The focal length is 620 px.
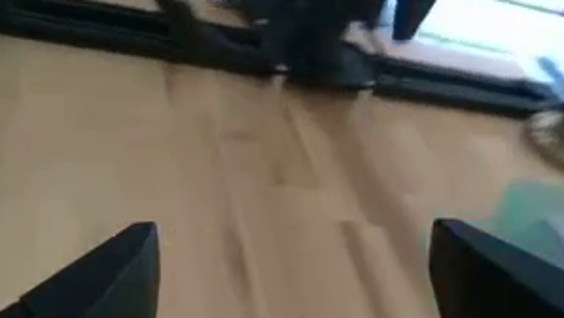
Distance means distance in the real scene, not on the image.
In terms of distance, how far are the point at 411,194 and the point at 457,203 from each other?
0.049 meters

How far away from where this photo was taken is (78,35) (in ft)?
1.952

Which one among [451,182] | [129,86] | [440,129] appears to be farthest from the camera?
[440,129]

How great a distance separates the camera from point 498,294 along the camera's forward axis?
0.279 feet

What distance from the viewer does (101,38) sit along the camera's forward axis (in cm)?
60.4

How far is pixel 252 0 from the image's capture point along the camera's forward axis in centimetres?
77.8

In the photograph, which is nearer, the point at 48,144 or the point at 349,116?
the point at 48,144

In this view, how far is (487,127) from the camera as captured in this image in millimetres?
754

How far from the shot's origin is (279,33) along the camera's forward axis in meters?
0.707

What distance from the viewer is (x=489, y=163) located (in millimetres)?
686

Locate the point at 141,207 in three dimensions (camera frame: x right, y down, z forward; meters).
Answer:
(-0.106, 0.036, 0.457)

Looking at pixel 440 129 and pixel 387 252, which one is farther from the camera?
pixel 440 129

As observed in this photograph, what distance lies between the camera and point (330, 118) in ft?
2.141

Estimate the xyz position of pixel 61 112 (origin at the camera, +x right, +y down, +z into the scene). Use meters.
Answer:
(-0.188, -0.040, 0.512)

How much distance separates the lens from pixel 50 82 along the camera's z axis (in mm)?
541

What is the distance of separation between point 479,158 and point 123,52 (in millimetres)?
402

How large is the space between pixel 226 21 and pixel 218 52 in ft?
0.384

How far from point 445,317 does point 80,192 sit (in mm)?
389

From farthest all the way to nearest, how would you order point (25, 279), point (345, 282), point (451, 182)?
point (451, 182), point (345, 282), point (25, 279)

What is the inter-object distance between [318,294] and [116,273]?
37.9 centimetres

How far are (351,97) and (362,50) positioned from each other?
0.255 ft

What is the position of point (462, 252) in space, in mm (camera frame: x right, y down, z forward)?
(27, 14, 95)

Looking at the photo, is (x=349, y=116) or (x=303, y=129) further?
(x=349, y=116)
